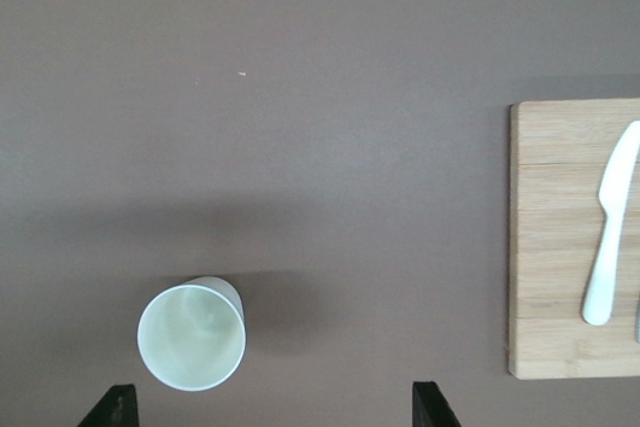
If a tool sits on the right side of the white cup in the camera's view and pushes it sideways, will the white cup move away from the gripper? Format: JSON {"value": "yes"}
Which way should the camera pan to push the white cup out of the frame as quickly as possible: left or right? Format: JSON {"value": "right"}
